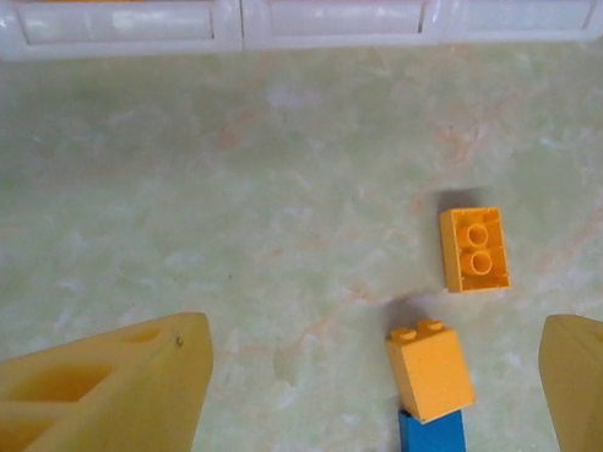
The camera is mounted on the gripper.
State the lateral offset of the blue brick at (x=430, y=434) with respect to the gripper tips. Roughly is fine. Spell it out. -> one inch right
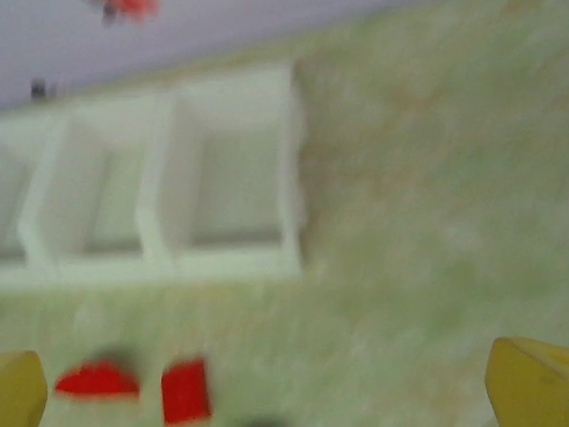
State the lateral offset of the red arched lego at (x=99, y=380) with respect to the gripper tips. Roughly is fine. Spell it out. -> five inches left
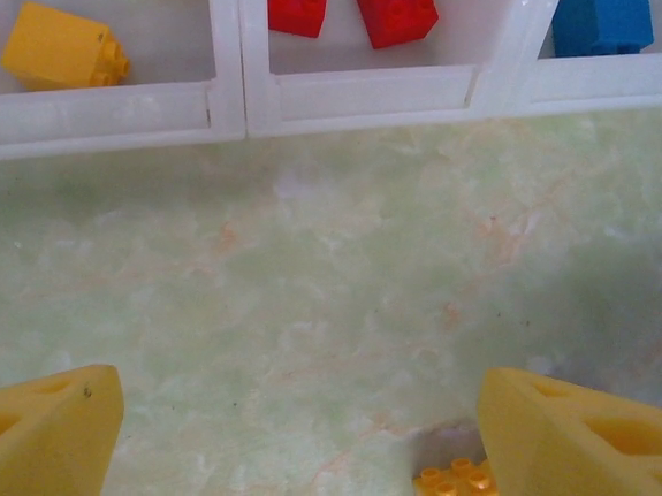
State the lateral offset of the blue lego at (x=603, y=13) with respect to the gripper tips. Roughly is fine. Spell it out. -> six inches right
